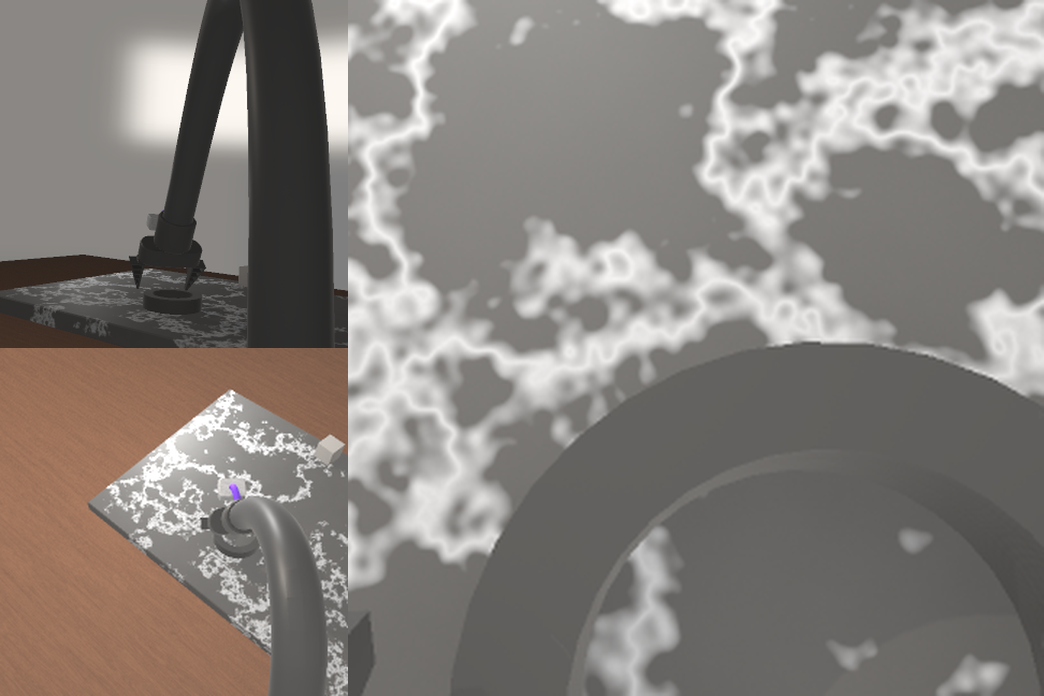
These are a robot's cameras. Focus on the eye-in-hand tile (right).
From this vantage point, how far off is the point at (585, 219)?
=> 151mm from the camera.
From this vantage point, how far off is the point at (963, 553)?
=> 136mm from the camera.
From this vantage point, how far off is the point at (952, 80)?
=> 162mm from the camera.
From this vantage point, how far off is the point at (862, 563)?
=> 135mm from the camera.
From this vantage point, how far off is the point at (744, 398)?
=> 118mm from the camera.
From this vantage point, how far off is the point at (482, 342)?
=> 143mm from the camera.
